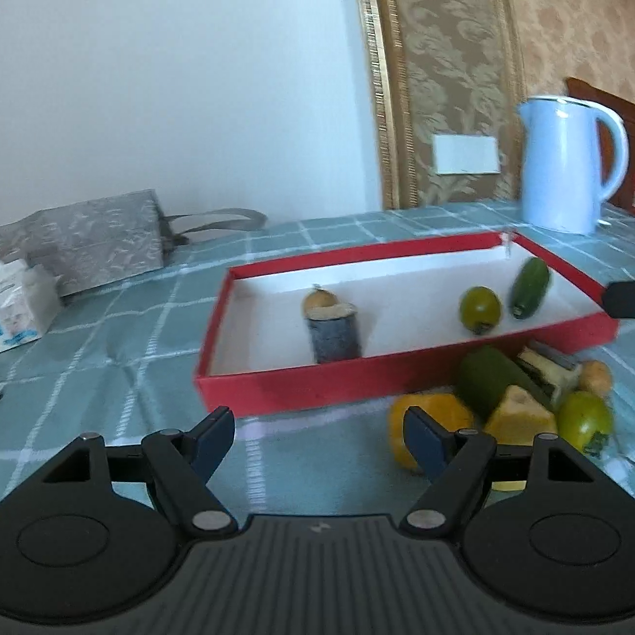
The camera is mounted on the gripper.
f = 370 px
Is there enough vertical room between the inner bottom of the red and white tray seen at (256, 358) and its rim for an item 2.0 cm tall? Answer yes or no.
yes
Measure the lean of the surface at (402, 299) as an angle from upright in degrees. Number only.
89
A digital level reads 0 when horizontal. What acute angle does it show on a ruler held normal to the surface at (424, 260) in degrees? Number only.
20
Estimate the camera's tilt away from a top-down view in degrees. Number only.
62
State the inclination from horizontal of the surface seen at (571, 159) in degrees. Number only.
82
